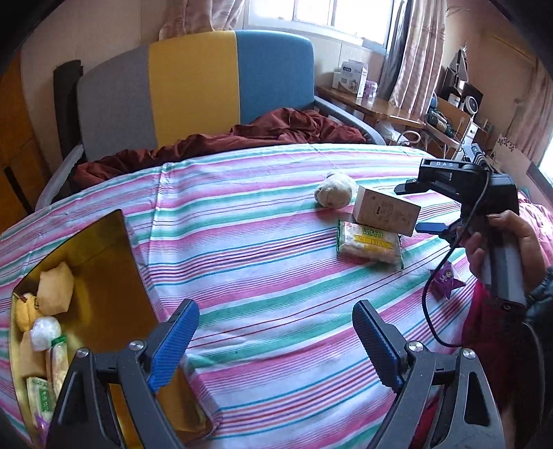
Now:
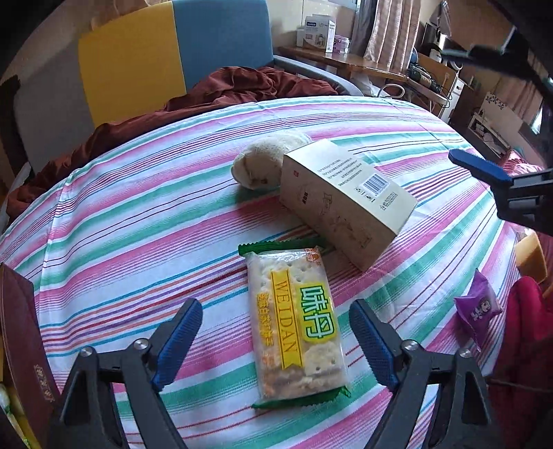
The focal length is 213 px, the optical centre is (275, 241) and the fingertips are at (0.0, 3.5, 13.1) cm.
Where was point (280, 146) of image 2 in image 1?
[342, 182]
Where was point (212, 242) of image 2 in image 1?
[303, 225]
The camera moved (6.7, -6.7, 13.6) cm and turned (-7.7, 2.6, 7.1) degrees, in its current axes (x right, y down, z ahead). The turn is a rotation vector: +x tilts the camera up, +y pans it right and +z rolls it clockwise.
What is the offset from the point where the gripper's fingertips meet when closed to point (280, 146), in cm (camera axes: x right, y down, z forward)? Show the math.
In image 1: (342, 182)
Lens distortion: too large to triangulate
Estimated depth ≈ 16.3 cm
Right of the camera ≈ 0.4 cm
Down from the camera ≈ -7.8 cm
Offset = (right, down, depth) - fingertips = (0.4, -7.8, 16.3) - (0.0, 3.5, 13.1) = (0.4, -11.3, 3.2) cm
Between the fingers? no
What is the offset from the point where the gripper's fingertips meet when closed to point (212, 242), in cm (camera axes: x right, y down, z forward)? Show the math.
In image 1: (303, 225)
Lens distortion: small
With the camera's turn undone = (303, 225) rotated by (7.7, -2.6, -7.1) degrees = (290, 193)
Disparity in x = 290 - 212 = 78 px
Pixels from centre = 290 - 275 = 15 px
Depth = (focal length × move right - pixels from centre × move ahead) / disparity = (213 × 6.7 - 15 × 13.6) / 78 = (1427.1 - 204) / 78 = 1223.1 / 78 = 15.7 cm
Right of the camera = (x - centre x) × depth / focal length = (212 - 275) × 15.7 / 213 = -4.6 cm
Down from the camera = (y - centre y) × depth / focal length = (242 - 241) × 15.7 / 213 = 0.1 cm
Offset = (right, down, depth) - fingertips = (-4.6, 0.1, 15.7) - (0.0, 3.5, 13.1) = (-4.6, -3.4, 2.6) cm
Between the fingers? no
